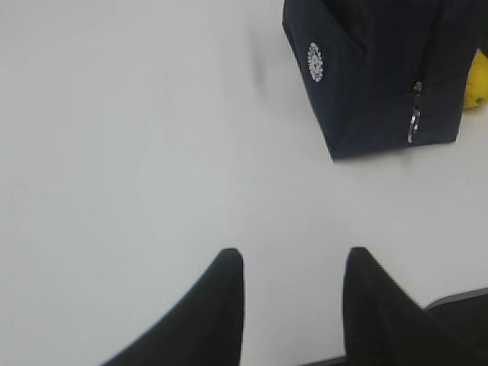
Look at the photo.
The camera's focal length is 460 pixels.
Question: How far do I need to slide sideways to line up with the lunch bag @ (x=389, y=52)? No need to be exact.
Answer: 0.07 m to the right, more or less.

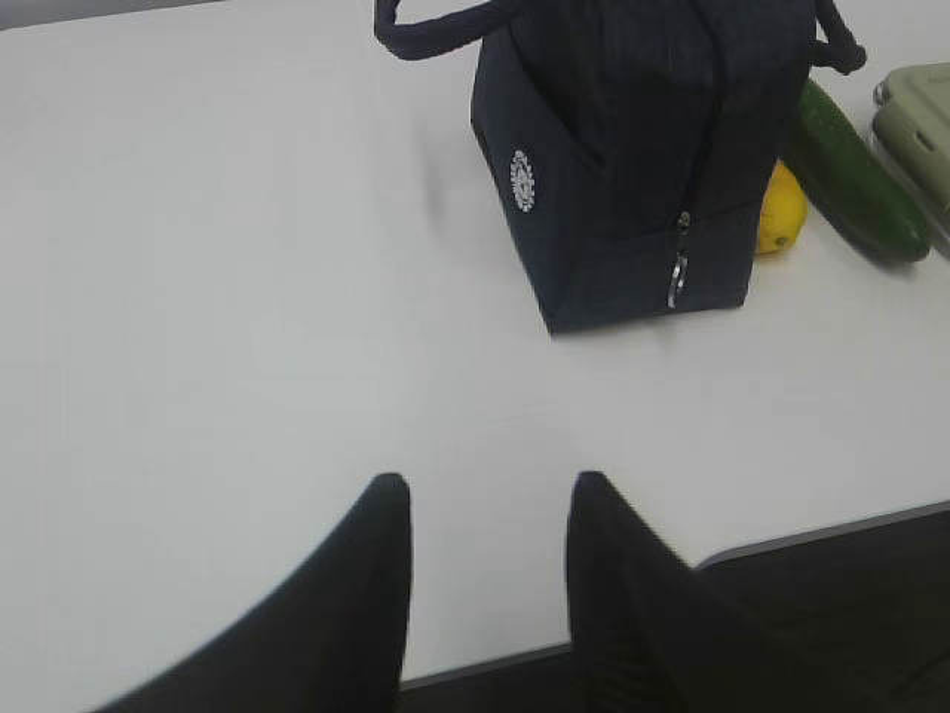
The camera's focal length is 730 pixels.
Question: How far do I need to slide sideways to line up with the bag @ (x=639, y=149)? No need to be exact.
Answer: 0.07 m to the right, more or less.

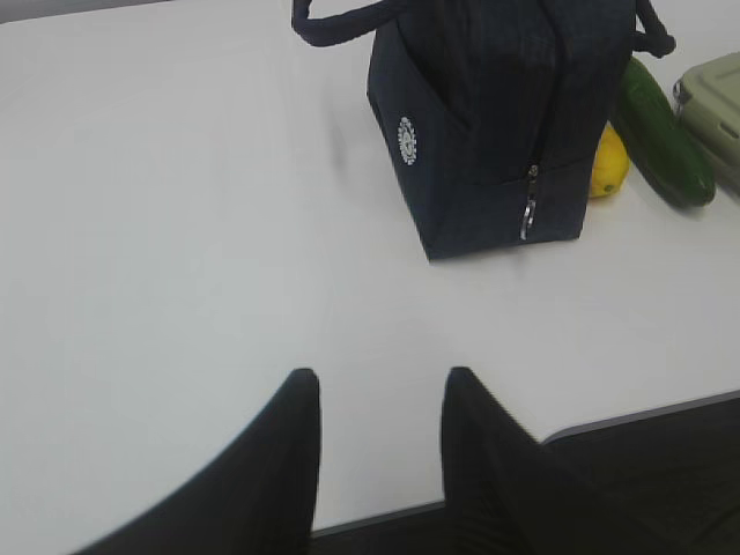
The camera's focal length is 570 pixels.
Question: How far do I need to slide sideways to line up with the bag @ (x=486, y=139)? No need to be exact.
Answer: 0.07 m to the right, more or less.

